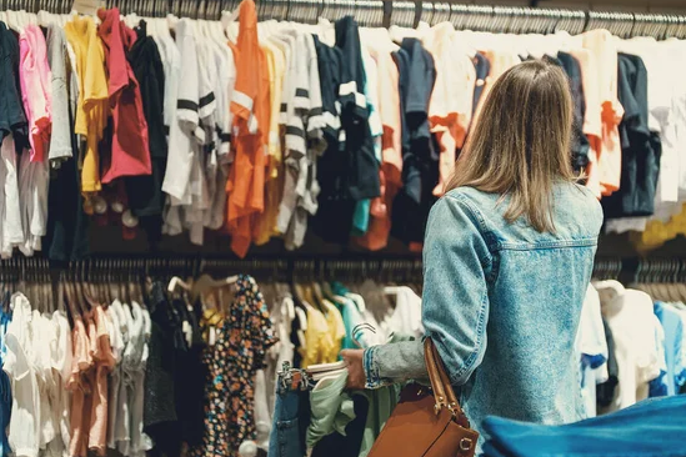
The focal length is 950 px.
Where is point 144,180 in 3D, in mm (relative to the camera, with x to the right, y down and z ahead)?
(-681, -165, 3247)

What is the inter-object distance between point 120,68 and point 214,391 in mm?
1143

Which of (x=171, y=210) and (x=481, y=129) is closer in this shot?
(x=481, y=129)

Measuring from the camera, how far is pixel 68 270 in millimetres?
3610

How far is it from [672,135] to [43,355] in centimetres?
251

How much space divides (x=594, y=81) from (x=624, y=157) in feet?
1.09

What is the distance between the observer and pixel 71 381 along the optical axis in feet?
10.7

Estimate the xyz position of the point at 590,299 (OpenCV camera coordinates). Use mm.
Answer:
(936, 267, 3596)

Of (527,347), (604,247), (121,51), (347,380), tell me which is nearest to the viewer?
(527,347)

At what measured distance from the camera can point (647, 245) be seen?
4.15m

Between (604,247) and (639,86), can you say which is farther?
(604,247)

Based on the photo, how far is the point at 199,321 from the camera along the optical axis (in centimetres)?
346

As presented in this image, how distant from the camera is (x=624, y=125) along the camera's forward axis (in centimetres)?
367

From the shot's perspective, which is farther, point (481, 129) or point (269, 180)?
point (269, 180)

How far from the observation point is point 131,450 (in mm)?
3400

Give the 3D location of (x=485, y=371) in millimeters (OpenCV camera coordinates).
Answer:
(301, 302, 2008)

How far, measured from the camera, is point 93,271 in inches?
142

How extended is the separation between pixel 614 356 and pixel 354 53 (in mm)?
1523

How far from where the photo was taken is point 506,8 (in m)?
3.92

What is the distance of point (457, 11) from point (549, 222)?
214cm

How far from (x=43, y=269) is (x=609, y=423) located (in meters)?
2.75

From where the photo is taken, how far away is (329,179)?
11.4 ft

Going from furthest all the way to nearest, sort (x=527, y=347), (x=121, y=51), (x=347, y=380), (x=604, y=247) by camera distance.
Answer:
1. (x=604, y=247)
2. (x=121, y=51)
3. (x=347, y=380)
4. (x=527, y=347)
